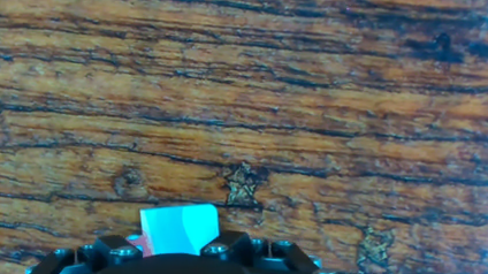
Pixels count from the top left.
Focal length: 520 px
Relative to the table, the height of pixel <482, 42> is 0 mm.
